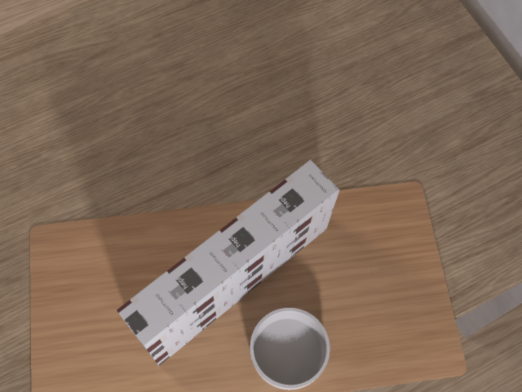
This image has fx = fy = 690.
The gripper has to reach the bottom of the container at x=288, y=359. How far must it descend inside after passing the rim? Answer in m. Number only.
0.03
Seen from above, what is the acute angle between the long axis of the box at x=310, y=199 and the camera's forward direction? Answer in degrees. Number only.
46
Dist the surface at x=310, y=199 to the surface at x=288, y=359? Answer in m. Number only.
0.19
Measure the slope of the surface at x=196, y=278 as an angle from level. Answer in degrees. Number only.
0
